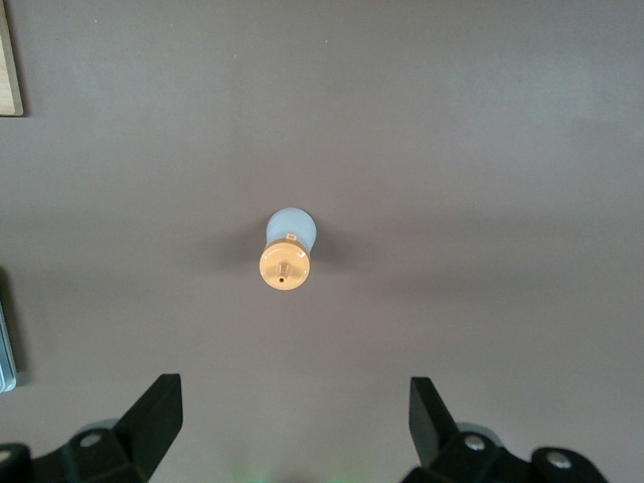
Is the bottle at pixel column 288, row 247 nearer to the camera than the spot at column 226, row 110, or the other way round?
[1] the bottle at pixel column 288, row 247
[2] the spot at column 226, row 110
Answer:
1
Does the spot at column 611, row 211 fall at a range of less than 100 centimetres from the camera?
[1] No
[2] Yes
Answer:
2
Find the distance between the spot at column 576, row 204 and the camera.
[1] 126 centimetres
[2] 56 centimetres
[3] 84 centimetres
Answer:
2
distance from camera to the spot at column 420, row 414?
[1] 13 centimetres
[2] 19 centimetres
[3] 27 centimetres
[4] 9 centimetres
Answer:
1
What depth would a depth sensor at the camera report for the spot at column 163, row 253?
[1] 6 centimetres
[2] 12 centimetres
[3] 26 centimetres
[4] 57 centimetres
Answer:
4
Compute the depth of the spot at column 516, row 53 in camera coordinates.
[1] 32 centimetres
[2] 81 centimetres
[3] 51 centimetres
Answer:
3
